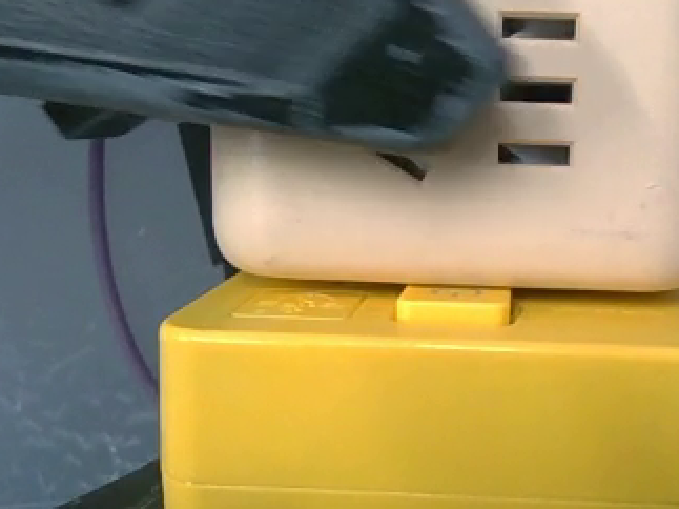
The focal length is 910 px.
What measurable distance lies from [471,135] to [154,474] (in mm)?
54

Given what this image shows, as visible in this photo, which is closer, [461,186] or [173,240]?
[461,186]

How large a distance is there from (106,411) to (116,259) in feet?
0.24

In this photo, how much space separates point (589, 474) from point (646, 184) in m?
0.03

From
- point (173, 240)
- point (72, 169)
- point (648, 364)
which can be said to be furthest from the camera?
point (72, 169)

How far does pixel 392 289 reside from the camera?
10.5 centimetres

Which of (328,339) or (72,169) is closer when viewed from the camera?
(328,339)

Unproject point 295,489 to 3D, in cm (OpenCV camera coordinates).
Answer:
(-0.4, 2.3, 9.2)

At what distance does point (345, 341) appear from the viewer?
0.09 metres

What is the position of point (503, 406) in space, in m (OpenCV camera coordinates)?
(0.016, 0.015, 0.086)

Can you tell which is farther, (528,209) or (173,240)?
(173,240)

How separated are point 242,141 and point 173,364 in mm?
24

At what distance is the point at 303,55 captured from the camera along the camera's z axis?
82mm

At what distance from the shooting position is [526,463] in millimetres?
86

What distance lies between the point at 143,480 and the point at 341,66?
54 millimetres

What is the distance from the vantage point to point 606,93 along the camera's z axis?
9.0 cm

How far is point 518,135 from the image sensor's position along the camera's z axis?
9.2 cm

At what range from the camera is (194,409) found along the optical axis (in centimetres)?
9.3

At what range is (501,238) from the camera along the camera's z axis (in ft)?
0.31

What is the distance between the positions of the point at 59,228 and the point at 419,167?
1.316ft

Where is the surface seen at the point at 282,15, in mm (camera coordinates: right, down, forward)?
(-5, -21, 82)

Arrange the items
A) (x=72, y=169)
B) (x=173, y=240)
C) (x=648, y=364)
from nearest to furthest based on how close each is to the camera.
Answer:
(x=648, y=364)
(x=173, y=240)
(x=72, y=169)

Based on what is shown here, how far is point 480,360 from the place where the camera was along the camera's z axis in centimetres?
8.6
